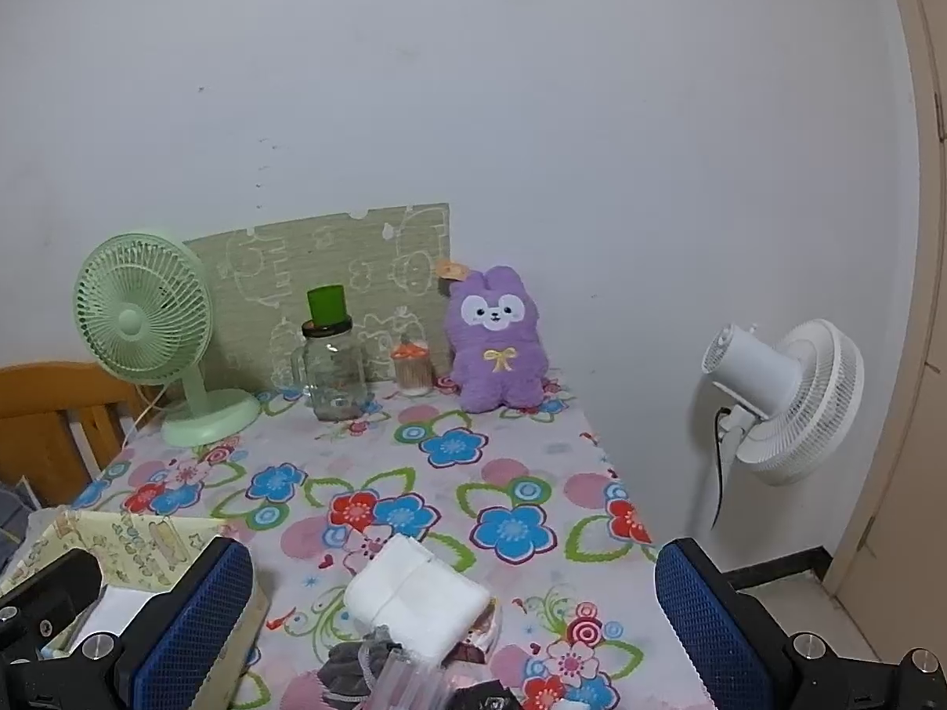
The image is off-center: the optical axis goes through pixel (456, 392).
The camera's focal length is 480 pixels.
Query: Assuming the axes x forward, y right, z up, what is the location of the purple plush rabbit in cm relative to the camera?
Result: 65.8, 6.1, 8.4
